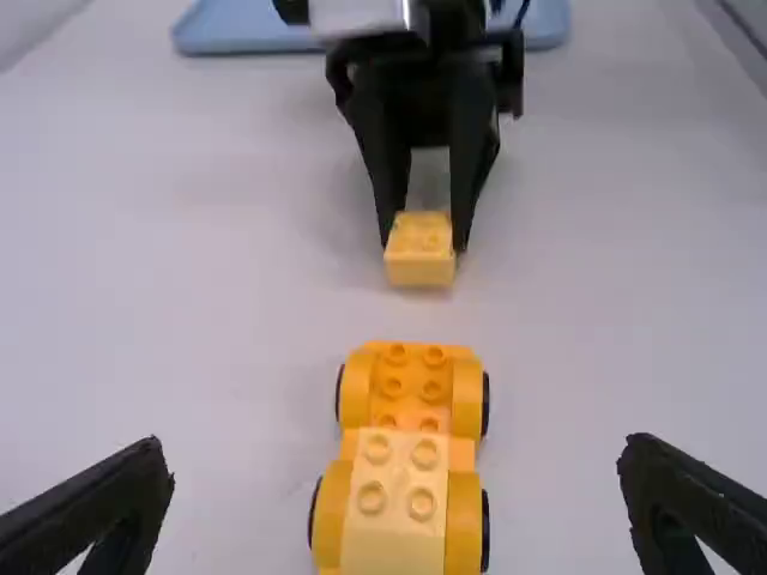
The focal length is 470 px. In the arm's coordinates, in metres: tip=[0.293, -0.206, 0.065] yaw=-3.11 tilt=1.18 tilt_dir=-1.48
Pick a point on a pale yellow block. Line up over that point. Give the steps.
Pale yellow block: pixel (396, 496)
Going straight down, the gripper lands at: (422, 538)
Error right in the image ≈ -0.008 m
Error up in the image ≈ 0.012 m
Image right, in the arm's axes = (cos(yaw), sin(yaw)) = (cos(-3.11), sin(-3.11)) = (-1.000, -0.032)
Image up, in the arm's axes = (-sin(yaw), cos(yaw)) = (0.032, -1.000)
Move = error right × image right + error up × image up = -0.008 × (-1.000, -0.032) + 0.012 × (0.032, -1.000) = (0.008, -0.012) m
New position = tip + move = (0.293, -0.206) + (0.008, -0.012) = (0.301, -0.218) m
Distance to move = √(0.008² + (-0.012)²) = 0.014 m
Lined up before moving (within 0.02 m)? 0.014 < 0.02, so yes
